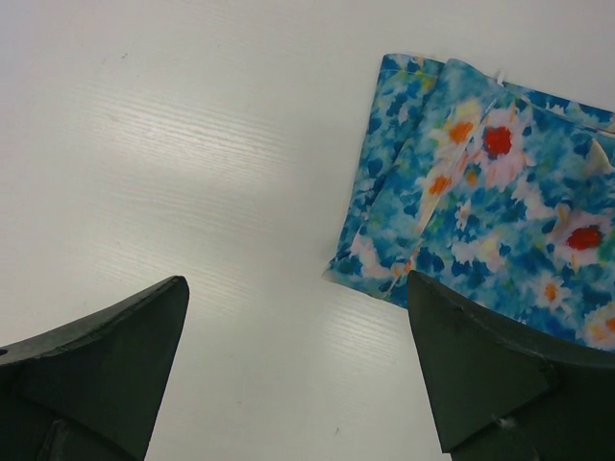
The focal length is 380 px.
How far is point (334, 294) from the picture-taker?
1.034ft

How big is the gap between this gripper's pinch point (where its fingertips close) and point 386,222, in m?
0.130

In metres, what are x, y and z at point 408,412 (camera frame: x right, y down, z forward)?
(0.085, 0.154, 0.324)

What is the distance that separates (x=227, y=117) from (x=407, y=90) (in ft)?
0.460

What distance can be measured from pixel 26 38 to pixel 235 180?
0.690 ft

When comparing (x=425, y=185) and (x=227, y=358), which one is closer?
(x=425, y=185)

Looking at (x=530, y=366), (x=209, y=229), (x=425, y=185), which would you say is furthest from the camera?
(x=209, y=229)

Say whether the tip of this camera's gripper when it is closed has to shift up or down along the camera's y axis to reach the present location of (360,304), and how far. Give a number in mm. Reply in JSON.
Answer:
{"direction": "down", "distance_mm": 40}

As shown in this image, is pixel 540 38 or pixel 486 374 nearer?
pixel 486 374

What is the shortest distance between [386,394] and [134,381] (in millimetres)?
267

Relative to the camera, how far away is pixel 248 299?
1.063ft

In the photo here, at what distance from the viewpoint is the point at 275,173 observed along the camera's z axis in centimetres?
30.5

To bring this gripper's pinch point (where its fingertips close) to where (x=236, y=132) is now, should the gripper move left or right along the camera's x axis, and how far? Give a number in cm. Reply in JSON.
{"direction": "left", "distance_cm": 5.3}

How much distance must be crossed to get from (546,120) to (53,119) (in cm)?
38.3

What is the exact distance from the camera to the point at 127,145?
315 mm

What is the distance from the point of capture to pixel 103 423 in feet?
0.290

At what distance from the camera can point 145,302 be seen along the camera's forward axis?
0.367 feet

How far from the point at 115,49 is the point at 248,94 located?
0.116 metres

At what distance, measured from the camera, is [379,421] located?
32.8 cm

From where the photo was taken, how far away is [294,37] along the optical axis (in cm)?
28.8

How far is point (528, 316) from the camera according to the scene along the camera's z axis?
27.2 cm

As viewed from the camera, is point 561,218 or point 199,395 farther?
point 199,395

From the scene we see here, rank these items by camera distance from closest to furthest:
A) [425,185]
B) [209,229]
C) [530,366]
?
1. [530,366]
2. [425,185]
3. [209,229]

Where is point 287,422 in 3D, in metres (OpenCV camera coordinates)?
(-0.019, 0.169, 0.337)

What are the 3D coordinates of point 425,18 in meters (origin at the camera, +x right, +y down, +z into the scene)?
(0.085, -0.157, 0.276)

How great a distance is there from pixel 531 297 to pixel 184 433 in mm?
321

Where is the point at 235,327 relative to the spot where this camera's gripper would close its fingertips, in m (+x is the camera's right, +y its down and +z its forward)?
(-0.058, 0.062, 0.180)
